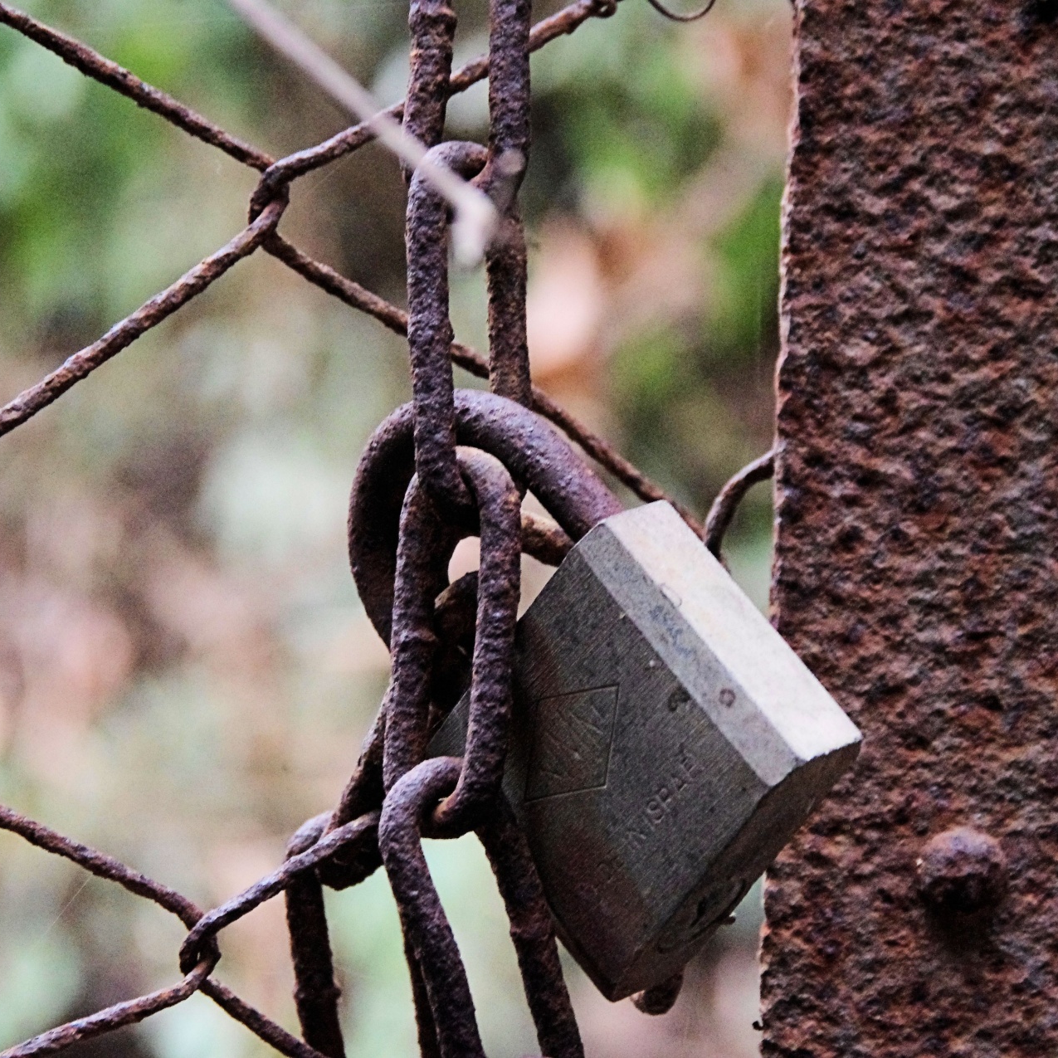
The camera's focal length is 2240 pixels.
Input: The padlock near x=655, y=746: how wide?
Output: Approximately 46 millimetres.
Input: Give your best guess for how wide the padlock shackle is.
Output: Best guess: 27 millimetres.
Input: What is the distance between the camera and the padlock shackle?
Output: I'd estimate 254 millimetres.
